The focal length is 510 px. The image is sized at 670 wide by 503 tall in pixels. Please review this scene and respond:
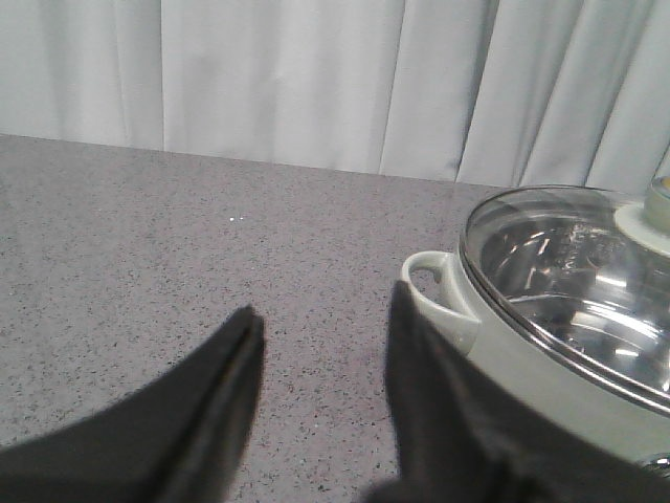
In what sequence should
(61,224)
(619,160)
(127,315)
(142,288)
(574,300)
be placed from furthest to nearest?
(619,160) > (61,224) > (142,288) > (127,315) > (574,300)

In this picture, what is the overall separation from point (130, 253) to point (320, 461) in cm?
30.2

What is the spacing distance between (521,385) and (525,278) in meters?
0.153

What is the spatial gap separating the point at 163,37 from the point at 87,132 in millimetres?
188

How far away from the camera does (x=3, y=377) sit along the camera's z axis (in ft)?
1.215

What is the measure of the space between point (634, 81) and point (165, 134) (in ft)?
2.141

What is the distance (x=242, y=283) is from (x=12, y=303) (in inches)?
7.63

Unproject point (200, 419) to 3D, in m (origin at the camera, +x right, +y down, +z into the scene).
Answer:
(-0.021, 0.029, 0.080)

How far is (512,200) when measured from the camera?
397 millimetres

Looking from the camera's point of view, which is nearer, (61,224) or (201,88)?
(61,224)

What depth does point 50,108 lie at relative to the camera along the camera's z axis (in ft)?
2.404

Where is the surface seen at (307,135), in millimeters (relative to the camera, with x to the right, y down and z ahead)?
(-42, -135, 747)

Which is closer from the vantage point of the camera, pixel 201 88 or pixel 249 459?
pixel 249 459

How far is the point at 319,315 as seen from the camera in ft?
1.527

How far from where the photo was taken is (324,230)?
604mm

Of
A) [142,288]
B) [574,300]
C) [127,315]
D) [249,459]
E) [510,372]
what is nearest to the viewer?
[510,372]

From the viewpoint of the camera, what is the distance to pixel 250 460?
13.06 inches

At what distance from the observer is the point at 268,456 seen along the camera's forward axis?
335 mm

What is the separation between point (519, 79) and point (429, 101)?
120 millimetres

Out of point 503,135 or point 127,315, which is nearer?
point 127,315

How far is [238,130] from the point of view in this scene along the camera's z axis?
0.745m

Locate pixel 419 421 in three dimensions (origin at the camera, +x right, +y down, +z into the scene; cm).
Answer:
(1.6, 3.7, 10.0)

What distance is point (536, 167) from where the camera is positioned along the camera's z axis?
2.491ft
